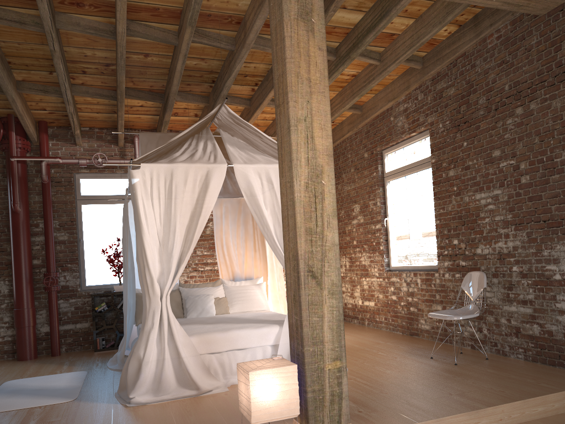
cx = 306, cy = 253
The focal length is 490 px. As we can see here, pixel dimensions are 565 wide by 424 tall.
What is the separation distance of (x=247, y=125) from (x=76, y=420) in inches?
118

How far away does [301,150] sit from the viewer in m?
3.07

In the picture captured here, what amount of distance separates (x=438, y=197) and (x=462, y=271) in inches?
38.3

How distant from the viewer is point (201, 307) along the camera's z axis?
6204 millimetres

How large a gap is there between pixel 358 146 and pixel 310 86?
15.7ft

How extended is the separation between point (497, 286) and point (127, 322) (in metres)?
4.16

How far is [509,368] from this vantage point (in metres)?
4.54

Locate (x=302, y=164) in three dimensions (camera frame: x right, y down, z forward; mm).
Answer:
(-32, -563, 3068)

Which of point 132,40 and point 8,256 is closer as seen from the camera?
point 132,40

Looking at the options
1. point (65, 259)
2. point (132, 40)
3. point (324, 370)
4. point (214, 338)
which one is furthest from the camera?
point (65, 259)

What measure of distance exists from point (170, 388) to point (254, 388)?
1.68m

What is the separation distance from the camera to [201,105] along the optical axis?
6938mm

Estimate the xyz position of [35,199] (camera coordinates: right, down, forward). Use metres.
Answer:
(-3.99, -0.81, 7.14)

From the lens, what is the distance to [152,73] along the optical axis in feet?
19.0

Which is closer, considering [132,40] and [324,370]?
[324,370]

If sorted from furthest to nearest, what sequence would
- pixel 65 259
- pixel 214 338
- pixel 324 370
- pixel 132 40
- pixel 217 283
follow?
pixel 65 259 > pixel 217 283 > pixel 132 40 > pixel 214 338 > pixel 324 370

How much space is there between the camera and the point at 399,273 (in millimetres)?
6840

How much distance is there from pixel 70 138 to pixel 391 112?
4.78 metres

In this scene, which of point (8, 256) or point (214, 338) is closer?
point (214, 338)

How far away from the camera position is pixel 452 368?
4.69m

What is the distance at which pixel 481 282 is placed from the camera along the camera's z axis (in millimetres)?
5064

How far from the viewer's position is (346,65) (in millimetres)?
5446

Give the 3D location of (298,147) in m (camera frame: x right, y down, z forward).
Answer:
(-0.06, -0.67, 3.06)
